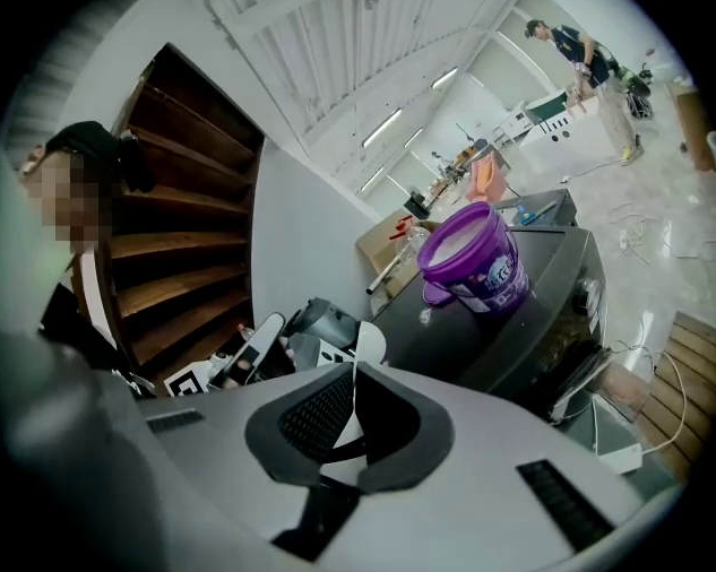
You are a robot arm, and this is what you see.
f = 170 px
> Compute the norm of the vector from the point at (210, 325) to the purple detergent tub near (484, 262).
~1724 mm
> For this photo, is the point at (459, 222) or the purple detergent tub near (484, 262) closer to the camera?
the purple detergent tub near (484, 262)
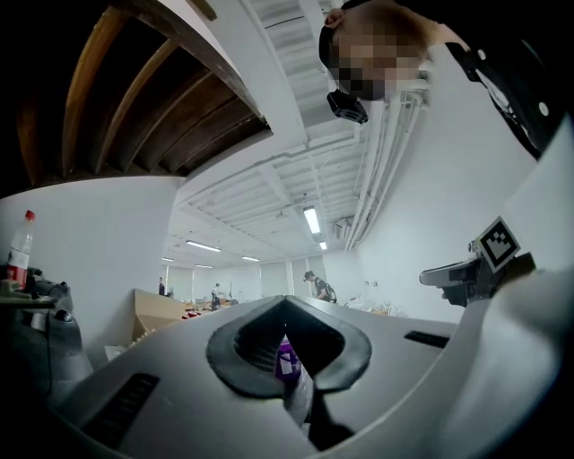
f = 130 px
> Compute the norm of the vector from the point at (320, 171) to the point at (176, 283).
~6058 mm
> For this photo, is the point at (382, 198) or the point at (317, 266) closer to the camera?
the point at (382, 198)
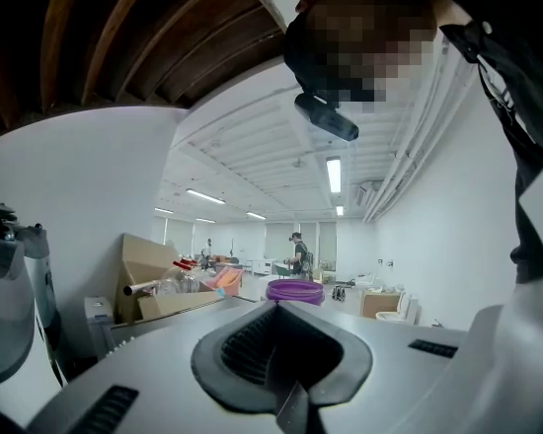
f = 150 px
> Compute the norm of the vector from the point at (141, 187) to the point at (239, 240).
~4008 mm
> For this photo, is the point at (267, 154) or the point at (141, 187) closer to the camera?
the point at (141, 187)
